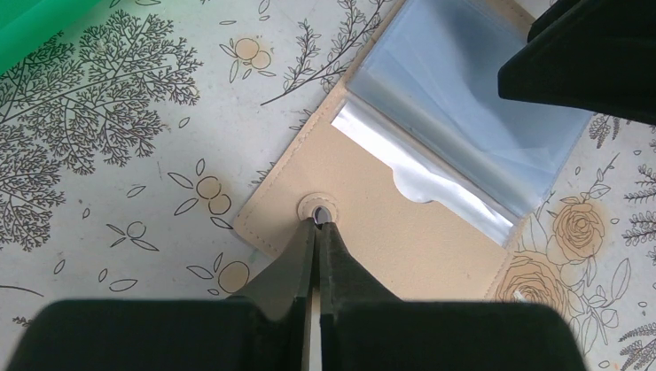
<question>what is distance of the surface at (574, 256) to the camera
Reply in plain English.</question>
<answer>I'd say 17.6 cm.</answer>
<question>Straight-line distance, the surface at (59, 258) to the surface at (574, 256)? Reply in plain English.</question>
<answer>Somewhere around 21.7 cm.</answer>
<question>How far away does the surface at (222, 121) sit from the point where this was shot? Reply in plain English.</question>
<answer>It's about 15.6 cm away.</answer>
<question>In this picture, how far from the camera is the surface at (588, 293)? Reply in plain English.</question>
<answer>About 17.5 cm.</answer>
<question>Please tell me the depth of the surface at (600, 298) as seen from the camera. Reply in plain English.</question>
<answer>Roughly 17.6 cm from the viewpoint.</answer>
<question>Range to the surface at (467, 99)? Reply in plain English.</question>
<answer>Maybe 16.4 cm.</answer>
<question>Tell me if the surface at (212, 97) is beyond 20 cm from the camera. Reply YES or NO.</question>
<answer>NO</answer>
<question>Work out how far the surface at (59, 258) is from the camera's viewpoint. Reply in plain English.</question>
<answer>It's roughly 14.0 cm from the lens.</answer>
